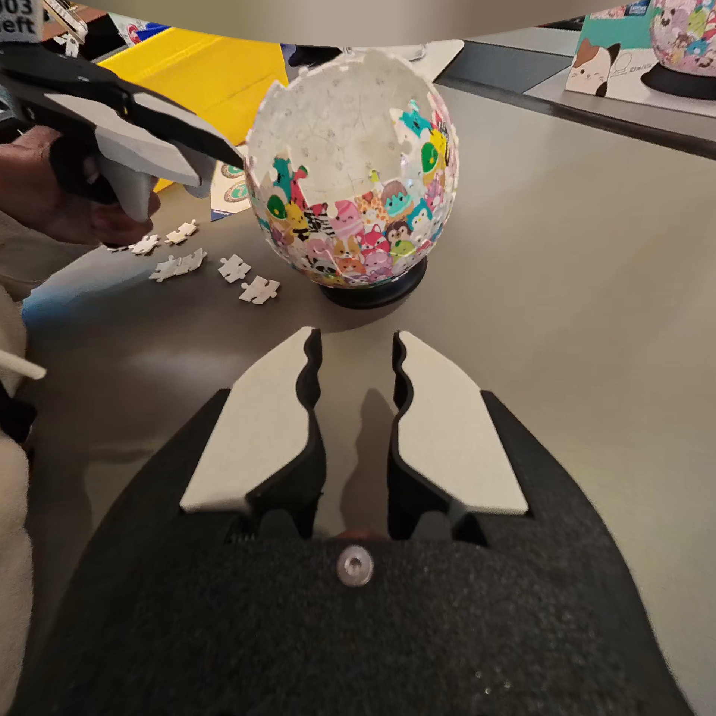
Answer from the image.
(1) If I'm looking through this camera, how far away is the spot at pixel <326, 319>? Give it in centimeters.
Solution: I'd say 23.3 cm.
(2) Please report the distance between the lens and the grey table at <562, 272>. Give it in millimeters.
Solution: Its depth is about 210 mm.
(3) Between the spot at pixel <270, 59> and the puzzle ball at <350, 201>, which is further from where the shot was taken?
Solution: The spot at pixel <270, 59> is more distant.
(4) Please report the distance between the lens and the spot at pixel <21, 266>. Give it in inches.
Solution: About 10.3 in from the camera.
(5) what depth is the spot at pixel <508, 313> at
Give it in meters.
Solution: 0.202 m, roughly.
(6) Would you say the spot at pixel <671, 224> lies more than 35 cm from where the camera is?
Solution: nope
